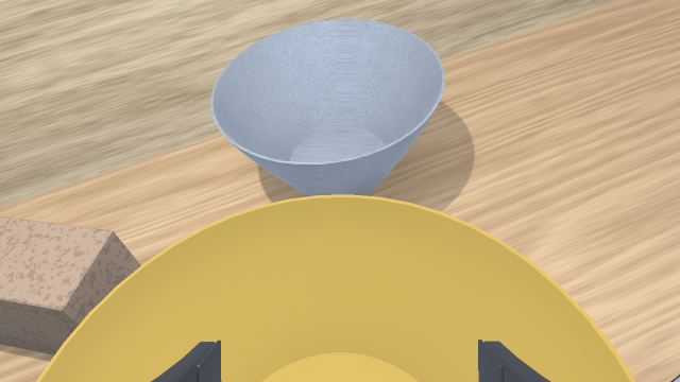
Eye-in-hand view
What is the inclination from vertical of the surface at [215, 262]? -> 31°
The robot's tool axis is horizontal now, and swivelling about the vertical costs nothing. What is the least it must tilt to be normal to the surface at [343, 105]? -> 28°
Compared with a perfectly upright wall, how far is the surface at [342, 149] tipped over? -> 90°
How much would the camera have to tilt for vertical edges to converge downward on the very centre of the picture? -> 41°
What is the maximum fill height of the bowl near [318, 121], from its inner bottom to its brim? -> 7 centimetres
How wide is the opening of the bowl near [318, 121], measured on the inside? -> 14 centimetres
